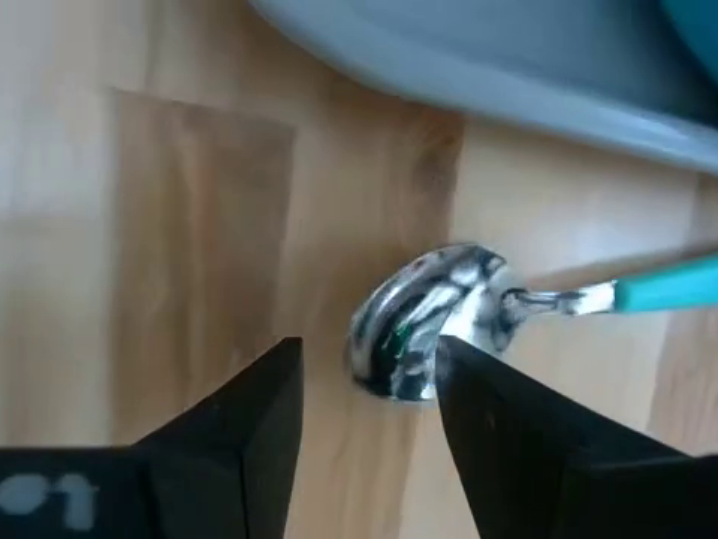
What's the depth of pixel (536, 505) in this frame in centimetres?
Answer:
6.7
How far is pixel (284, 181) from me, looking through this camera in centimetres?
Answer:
11.6
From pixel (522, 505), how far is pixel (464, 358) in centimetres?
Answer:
2.8
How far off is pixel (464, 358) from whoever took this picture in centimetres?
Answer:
9.3
